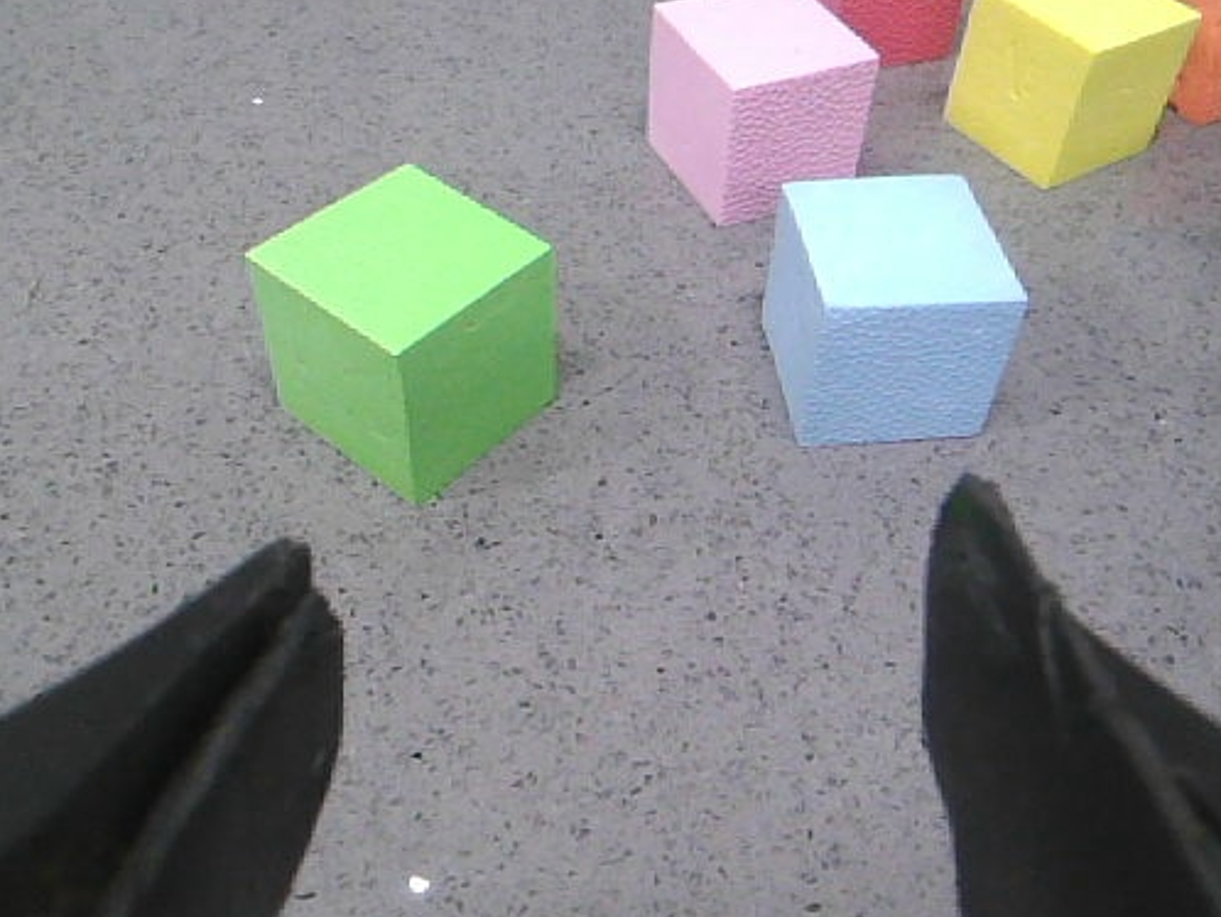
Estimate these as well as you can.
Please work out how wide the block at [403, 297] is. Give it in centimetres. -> 9.1 cm.
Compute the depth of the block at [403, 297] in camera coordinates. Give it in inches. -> 12.6 in.
